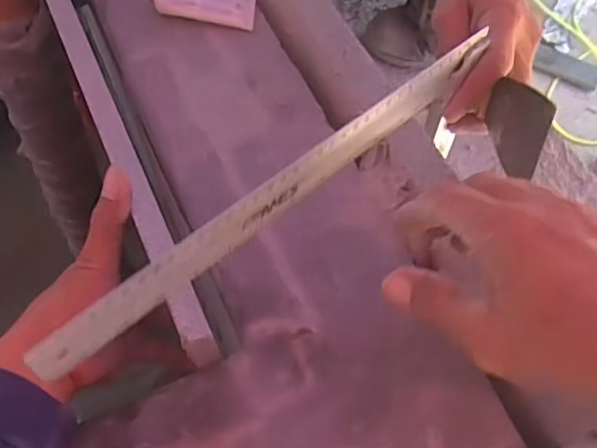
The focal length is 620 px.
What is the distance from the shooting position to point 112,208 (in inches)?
15.97

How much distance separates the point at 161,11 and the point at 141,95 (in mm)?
86

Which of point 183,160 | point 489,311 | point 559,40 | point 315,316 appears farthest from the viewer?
point 559,40

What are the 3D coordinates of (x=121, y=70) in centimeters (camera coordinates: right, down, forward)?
(-16.2, -14.0, 55.6)

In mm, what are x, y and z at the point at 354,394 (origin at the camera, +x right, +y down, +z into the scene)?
(37, 114, 416)

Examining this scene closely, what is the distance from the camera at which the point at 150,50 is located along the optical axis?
55.0 cm

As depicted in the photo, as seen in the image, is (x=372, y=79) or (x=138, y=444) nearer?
(x=138, y=444)

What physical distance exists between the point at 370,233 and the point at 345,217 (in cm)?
2.3

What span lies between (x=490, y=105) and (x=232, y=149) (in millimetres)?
201

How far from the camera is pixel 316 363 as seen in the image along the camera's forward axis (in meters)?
0.424

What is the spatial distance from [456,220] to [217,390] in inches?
7.86

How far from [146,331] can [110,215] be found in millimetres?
109

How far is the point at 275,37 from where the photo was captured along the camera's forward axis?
56.6 centimetres

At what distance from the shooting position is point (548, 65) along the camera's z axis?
6.696 feet

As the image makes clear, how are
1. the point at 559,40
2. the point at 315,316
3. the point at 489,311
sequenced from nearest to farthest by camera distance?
the point at 489,311
the point at 315,316
the point at 559,40

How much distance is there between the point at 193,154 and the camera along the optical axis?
50.1 centimetres

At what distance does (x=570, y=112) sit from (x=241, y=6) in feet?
5.491

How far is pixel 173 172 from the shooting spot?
0.497 m

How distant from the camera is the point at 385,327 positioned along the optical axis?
1.426 ft

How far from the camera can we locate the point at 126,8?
1.829ft

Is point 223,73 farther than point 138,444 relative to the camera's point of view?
Yes

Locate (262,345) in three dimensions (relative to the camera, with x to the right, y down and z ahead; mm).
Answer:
(-25, 84, 427)

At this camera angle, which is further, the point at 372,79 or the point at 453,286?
the point at 372,79
